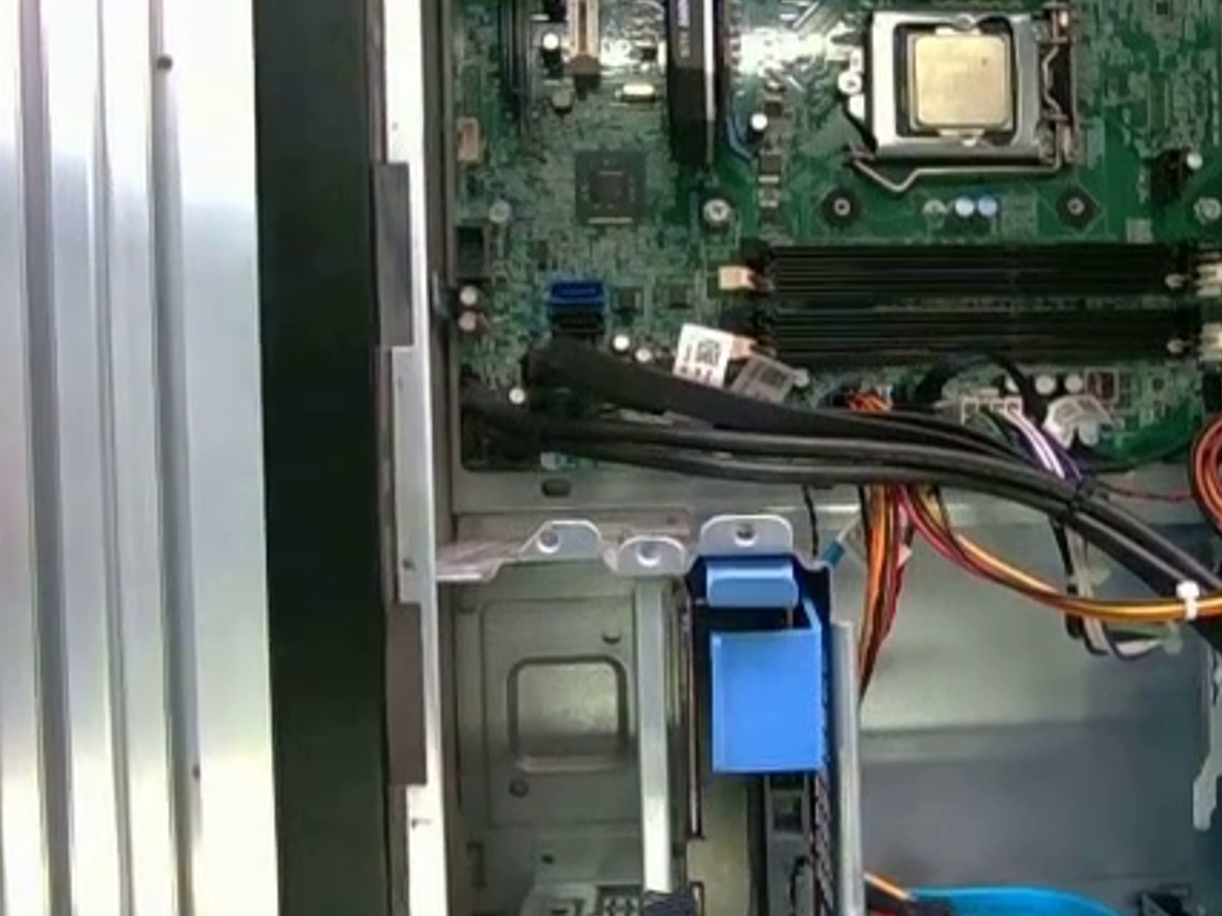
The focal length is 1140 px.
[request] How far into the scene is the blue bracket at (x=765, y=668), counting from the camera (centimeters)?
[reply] ~21.1 centimeters.
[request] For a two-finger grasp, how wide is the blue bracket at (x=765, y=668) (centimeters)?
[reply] ~2.2 centimeters.
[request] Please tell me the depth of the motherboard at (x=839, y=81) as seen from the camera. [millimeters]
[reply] ~349 millimeters.
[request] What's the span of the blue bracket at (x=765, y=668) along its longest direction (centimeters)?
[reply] ~4.0 centimeters.
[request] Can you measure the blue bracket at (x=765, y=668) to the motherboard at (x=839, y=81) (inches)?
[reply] ~8.4 inches.
